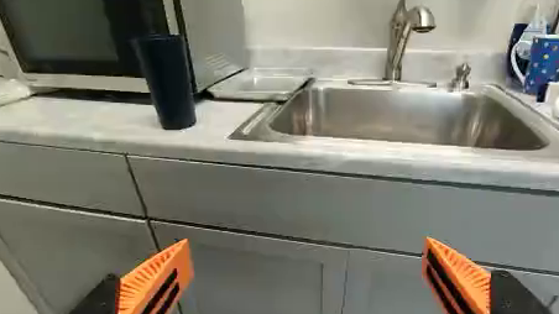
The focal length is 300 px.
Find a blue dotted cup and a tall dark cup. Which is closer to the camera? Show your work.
Blue dotted cup: at (547, 61), depth ≈ 72.5 cm
Tall dark cup: at (166, 82), depth ≈ 54.6 cm
Compare the depths: 54.6 < 72.5
Closer: tall dark cup
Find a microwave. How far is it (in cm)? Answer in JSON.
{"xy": [83, 16], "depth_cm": 65.7}
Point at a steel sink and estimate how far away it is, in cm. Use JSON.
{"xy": [412, 119], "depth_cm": 88.6}
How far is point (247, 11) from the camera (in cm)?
98.4
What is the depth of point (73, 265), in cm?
84.7
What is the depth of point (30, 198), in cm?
71.0
